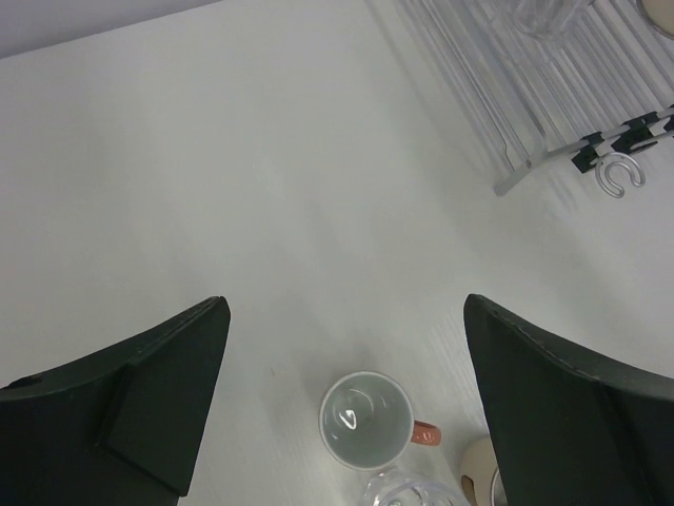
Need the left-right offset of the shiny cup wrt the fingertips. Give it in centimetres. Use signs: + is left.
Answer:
-2.2
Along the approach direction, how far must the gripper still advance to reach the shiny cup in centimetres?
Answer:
3.5
